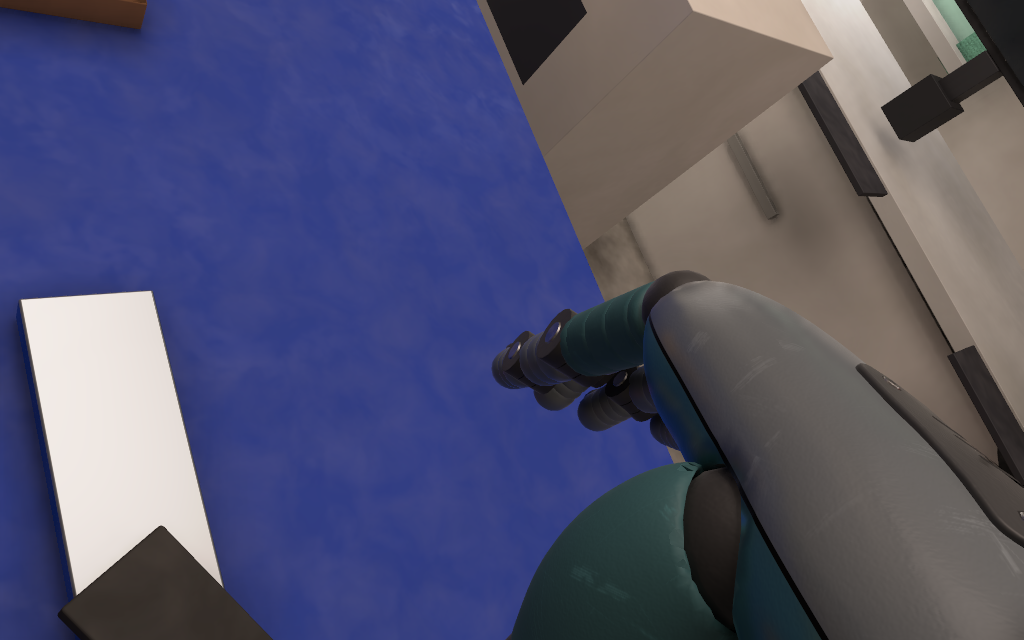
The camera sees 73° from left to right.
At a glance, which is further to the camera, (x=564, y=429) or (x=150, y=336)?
(x=564, y=429)

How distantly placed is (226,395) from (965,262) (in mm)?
1913

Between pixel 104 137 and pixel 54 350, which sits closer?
pixel 54 350

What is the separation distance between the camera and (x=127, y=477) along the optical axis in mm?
407

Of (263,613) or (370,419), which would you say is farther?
(370,419)

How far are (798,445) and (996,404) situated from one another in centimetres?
168.7

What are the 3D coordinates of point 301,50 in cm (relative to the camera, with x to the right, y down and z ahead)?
(-20.5, -26.2, 67.0)

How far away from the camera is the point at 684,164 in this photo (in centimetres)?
147.5

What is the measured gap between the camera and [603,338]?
0.521 feet

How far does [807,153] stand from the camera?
1.877 meters

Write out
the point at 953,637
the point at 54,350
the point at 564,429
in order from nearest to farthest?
1. the point at 953,637
2. the point at 54,350
3. the point at 564,429

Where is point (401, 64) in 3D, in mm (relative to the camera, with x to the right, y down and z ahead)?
(-120, -277, 747)

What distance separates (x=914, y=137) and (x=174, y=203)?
6.002ft

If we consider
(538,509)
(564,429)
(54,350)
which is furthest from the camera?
(564,429)

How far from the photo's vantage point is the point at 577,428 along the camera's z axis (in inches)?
26.34

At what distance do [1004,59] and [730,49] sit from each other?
3.091 ft

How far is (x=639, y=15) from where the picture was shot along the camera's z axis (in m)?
1.031

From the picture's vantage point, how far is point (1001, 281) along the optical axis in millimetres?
1910

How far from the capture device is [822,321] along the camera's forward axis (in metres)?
1.893

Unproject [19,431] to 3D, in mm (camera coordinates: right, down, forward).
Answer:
(-291, 66, 407)

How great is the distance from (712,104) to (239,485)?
1.087 m

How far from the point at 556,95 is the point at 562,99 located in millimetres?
16

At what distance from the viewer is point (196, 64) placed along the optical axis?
59.2 cm
